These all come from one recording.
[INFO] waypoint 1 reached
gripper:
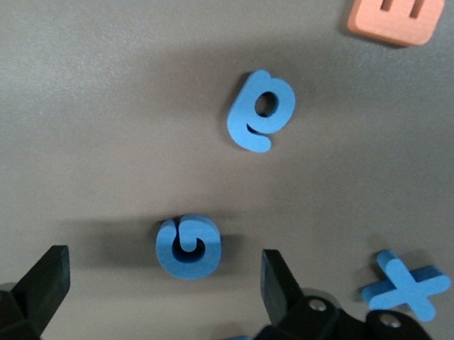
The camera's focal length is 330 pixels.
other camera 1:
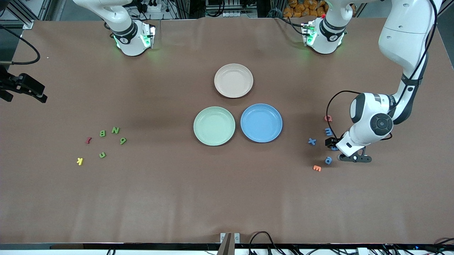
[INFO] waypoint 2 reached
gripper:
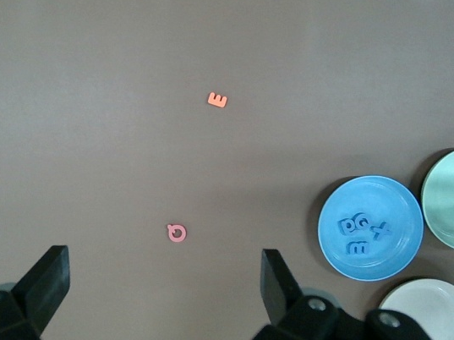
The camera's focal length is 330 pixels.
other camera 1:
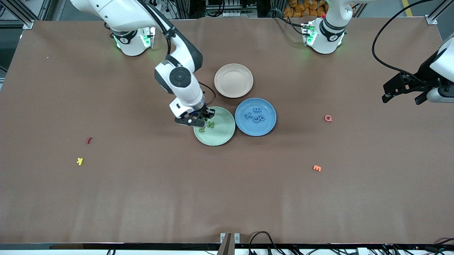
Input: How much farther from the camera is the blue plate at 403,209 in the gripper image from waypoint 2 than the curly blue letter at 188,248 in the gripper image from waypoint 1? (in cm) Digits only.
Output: 45.5
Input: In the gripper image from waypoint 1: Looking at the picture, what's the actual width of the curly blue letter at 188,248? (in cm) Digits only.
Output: 3.2
